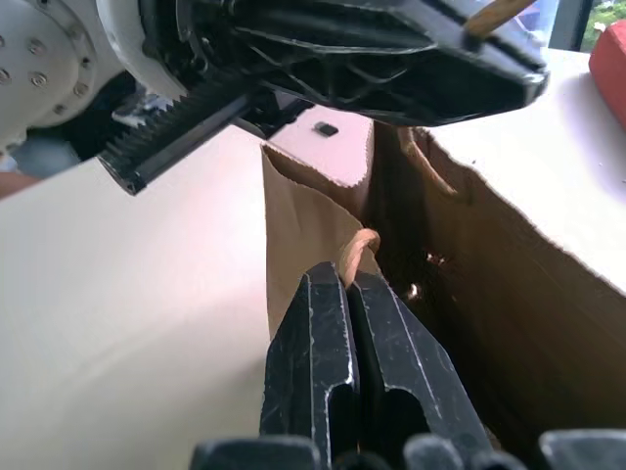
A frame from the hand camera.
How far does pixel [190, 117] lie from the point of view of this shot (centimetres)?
That's 11.0 cm.

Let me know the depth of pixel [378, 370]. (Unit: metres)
0.060 m, roughly.

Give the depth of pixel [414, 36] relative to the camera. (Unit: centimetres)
That's 7.1 cm.

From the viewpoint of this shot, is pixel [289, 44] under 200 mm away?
yes

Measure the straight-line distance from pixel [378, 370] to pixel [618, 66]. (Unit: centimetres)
Roughly 43.5 cm in a straight line.

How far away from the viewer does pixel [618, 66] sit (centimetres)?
34.9 cm or so.

